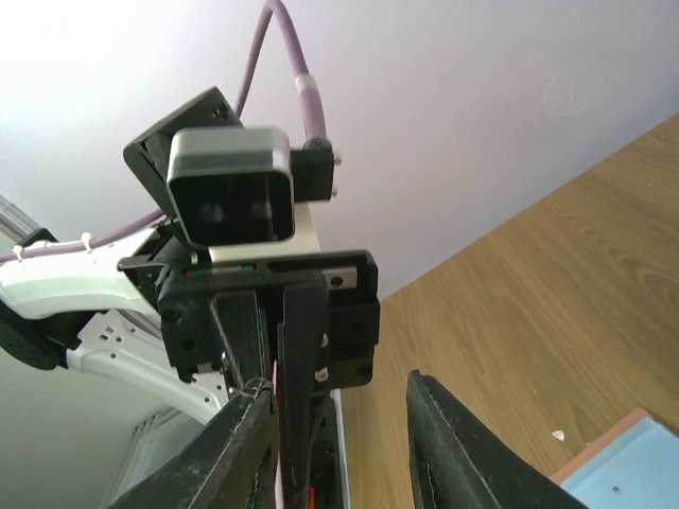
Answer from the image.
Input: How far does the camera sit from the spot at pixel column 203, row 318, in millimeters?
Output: 180
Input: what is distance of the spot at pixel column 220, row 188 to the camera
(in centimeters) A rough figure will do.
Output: 14
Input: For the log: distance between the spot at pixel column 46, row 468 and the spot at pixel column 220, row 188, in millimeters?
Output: 1169
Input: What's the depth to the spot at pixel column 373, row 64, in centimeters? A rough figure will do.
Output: 58
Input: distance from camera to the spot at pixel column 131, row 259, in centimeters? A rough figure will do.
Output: 31
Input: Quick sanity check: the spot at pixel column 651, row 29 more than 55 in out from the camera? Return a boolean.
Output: false
